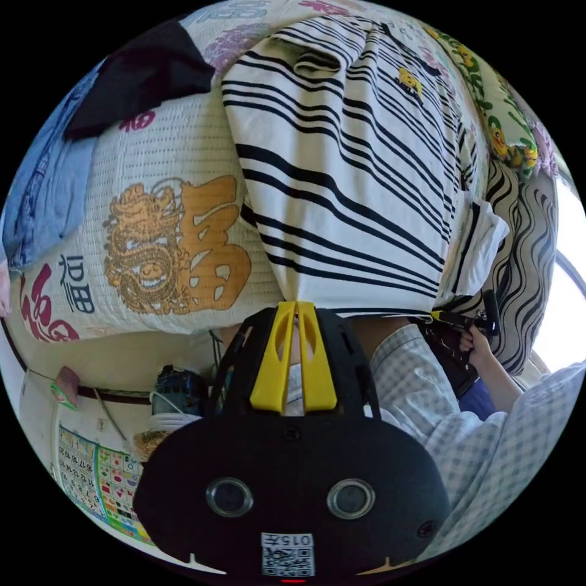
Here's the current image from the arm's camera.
Q: How far does the camera sit from point <152, 234>?
(a) 13 inches
(b) 27 inches
(c) 57 inches
(d) 6 inches
A: d
Q: Find out if point <163, 189> is farther than 10 inches from the camera
(a) Yes
(b) No
A: b
Q: Now find how far point <198, 163> is from point <186, 248>. No need to be exact.
A: 4 inches
Q: What is the Euclidean distance between point <152, 234> and point <170, 179>?
(a) 10 inches
(b) 3 inches
(c) 5 inches
A: b
Q: How far does point <148, 323> lie from the point of view of this shot?
(a) 8 inches
(b) 3 inches
(c) 2 inches
(d) 5 inches
A: a
